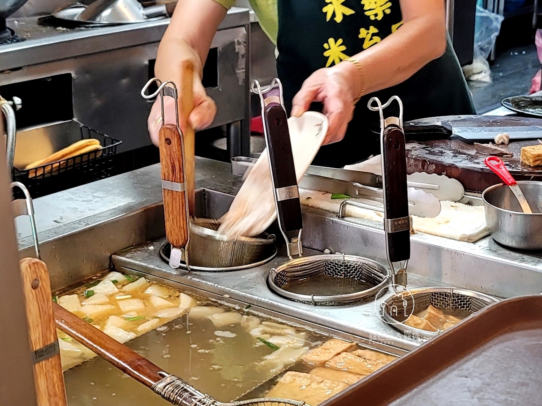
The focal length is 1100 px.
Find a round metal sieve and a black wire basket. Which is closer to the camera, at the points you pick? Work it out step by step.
Round metal sieve: at (335, 276), depth ≈ 132.1 cm
Black wire basket: at (73, 164), depth ≈ 185.9 cm
Comparison: 132.1 < 185.9
Answer: round metal sieve
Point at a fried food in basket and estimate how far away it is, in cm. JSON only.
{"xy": [64, 156], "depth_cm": 184.0}
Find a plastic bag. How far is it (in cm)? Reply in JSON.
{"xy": [483, 44], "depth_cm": 384.7}
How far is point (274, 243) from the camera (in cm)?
137.4
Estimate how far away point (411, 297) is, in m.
1.23
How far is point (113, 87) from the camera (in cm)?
210.8
